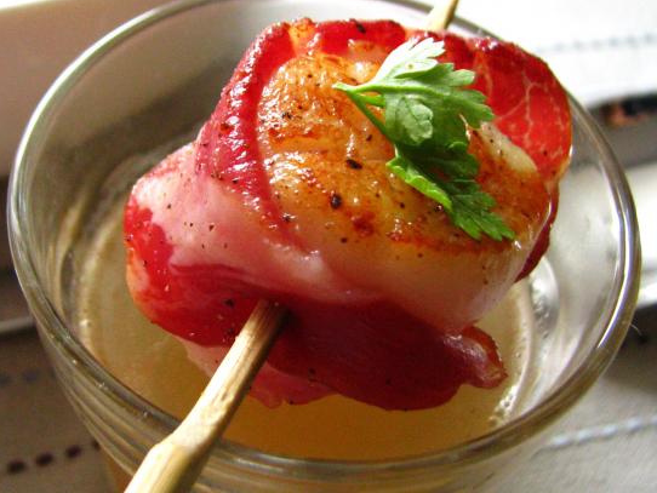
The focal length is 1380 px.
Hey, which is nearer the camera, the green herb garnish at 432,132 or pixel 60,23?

The green herb garnish at 432,132.

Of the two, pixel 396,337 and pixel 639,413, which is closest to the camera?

Pixel 396,337.

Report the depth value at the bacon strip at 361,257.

14.8 centimeters.

